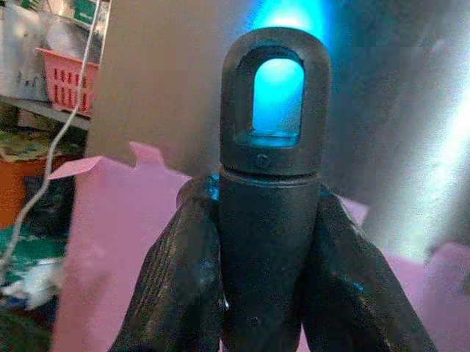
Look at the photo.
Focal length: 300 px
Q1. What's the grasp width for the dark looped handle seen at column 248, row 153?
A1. about 2.2 centimeters

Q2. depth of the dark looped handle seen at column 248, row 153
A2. about 6.1 centimeters

